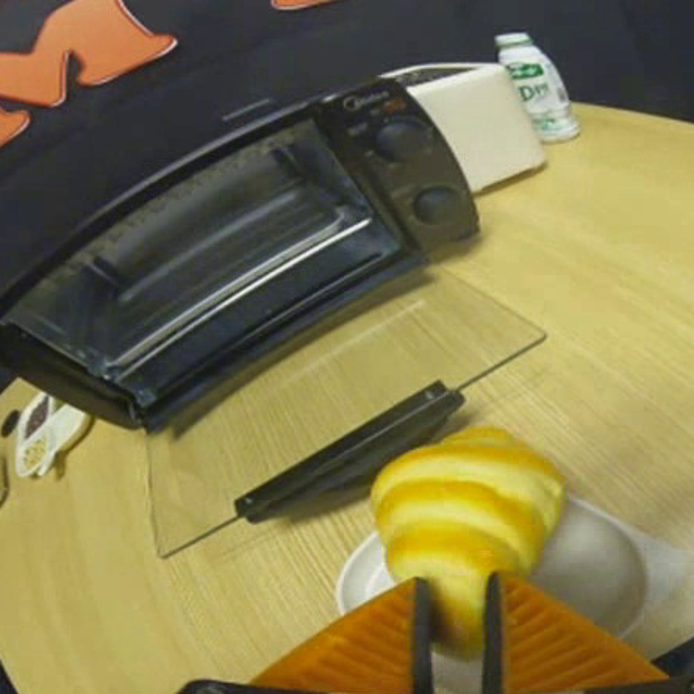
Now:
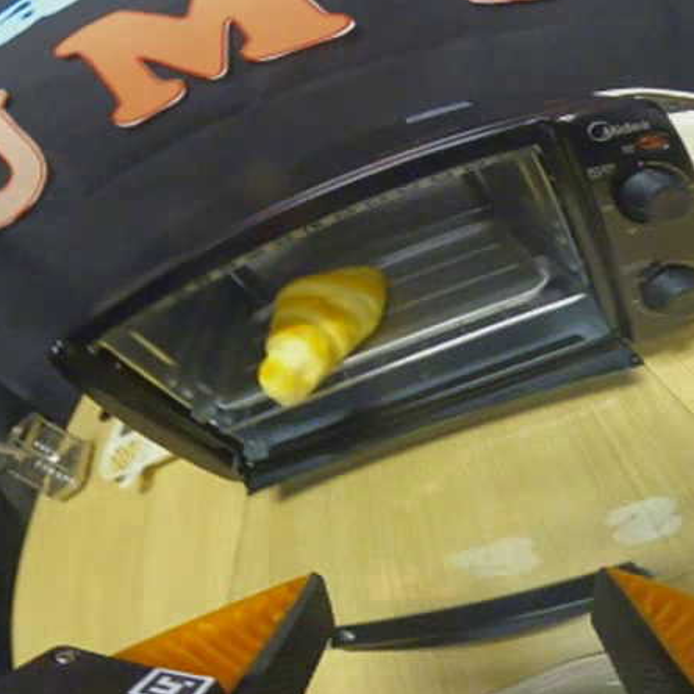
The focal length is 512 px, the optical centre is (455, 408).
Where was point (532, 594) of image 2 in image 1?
[377, 424]
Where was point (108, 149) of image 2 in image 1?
out of view
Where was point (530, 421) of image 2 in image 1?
[358, 327]
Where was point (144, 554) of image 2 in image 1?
[70, 525]
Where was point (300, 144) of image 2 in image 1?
[132, 152]
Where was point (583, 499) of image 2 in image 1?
[409, 369]
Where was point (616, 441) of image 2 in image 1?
[426, 325]
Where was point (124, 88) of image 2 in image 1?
out of view
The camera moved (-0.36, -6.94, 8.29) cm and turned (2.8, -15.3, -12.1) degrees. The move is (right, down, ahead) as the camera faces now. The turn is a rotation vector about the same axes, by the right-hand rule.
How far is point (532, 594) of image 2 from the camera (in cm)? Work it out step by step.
In image 1: (377, 424)
Lens distortion: too large to triangulate
Estimated depth ≈ 20.7 cm
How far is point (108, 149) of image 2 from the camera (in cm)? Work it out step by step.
In image 1: out of view, so can't triangulate
Estimated depth ≈ 57.7 cm
